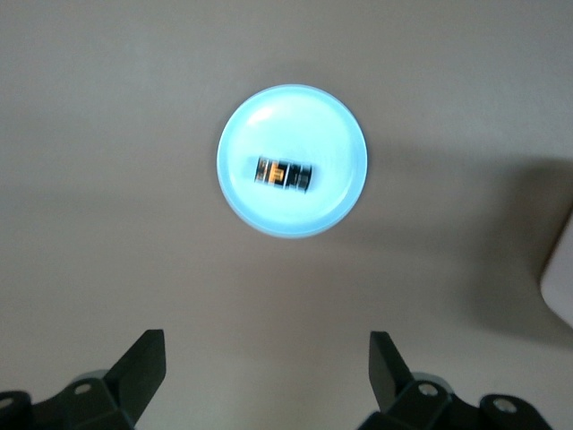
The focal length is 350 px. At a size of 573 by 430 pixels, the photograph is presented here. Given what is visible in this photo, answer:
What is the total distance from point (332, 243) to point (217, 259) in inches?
6.39

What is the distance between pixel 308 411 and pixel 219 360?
0.167 metres

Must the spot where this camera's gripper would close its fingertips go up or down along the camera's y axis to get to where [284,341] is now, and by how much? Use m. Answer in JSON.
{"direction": "down", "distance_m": 0.122}

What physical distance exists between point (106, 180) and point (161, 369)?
38.1cm

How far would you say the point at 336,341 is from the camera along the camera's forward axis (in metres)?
0.518

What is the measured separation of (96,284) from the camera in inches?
19.76

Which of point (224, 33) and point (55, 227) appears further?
point (55, 227)

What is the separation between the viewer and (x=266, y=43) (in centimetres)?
40.9

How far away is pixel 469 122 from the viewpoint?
0.427m

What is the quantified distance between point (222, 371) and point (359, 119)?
1.384 ft

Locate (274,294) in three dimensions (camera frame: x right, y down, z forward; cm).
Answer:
(-2.1, 10.8, 49.9)

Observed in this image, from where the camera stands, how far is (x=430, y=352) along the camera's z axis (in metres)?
0.519

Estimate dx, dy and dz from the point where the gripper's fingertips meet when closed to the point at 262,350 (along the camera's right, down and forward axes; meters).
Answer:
(-0.030, 0.138, 0.361)

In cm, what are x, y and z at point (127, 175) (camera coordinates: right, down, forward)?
(-21.4, -5.8, 45.6)

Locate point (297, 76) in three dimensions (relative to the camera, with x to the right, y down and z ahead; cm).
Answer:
(1.0, -17.2, 41.8)

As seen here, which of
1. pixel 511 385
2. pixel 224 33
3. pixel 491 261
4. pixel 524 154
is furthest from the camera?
pixel 511 385

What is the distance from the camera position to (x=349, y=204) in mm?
446

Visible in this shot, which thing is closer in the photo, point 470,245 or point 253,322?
point 470,245

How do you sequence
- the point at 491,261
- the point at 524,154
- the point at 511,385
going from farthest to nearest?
1. the point at 511,385
2. the point at 491,261
3. the point at 524,154

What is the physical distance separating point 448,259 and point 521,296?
0.123 metres

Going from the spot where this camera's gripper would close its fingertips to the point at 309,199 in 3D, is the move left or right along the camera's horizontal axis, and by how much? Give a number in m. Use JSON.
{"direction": "right", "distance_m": 0.036}

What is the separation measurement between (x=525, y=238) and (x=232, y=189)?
0.400 metres

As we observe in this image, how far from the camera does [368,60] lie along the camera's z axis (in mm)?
411

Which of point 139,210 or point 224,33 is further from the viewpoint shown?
point 139,210

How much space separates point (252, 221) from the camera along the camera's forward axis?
0.455 meters

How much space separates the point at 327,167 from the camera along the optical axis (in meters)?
0.441

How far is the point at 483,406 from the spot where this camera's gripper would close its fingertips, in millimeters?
93
